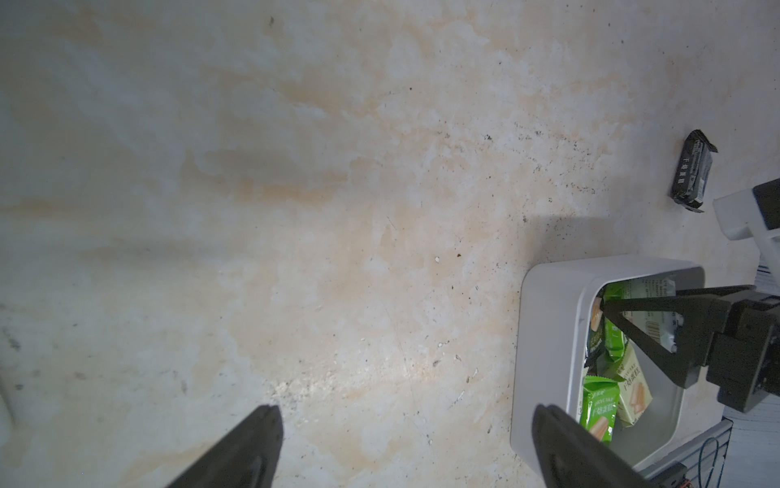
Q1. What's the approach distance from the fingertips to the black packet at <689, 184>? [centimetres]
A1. 24.4

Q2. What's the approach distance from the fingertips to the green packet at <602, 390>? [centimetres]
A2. 11.1

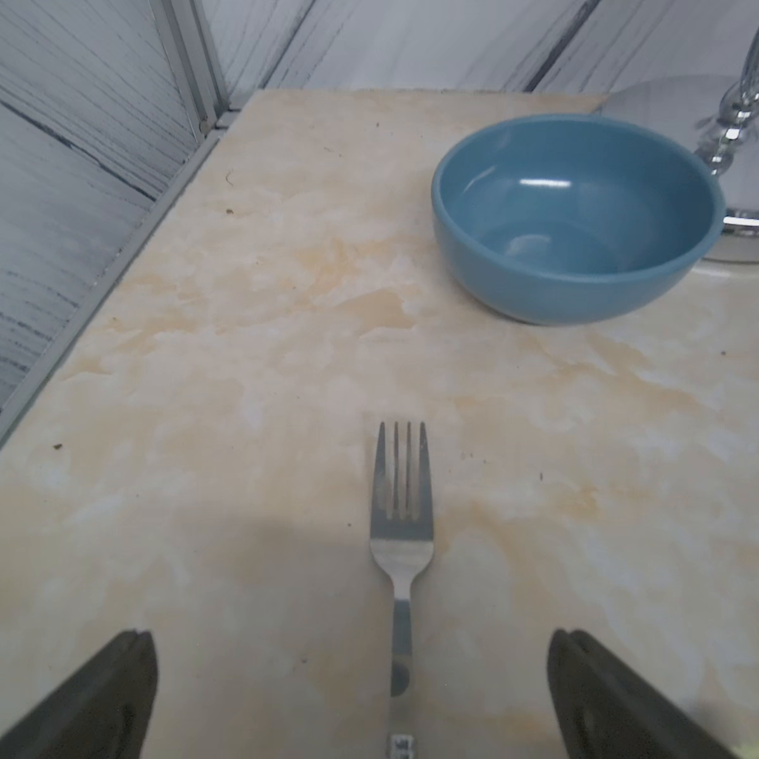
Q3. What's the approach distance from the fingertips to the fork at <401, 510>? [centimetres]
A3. 5.8

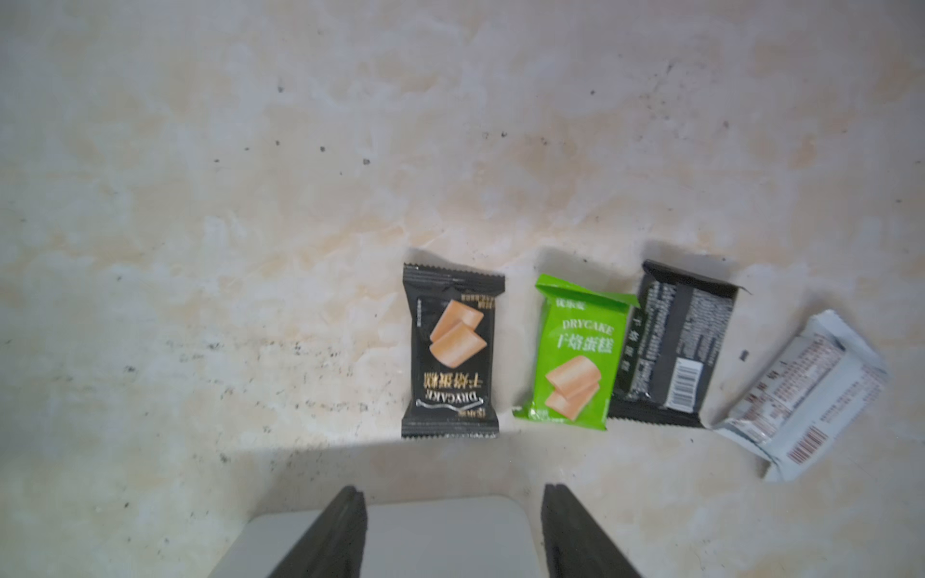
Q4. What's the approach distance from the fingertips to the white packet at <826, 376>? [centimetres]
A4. 7.6

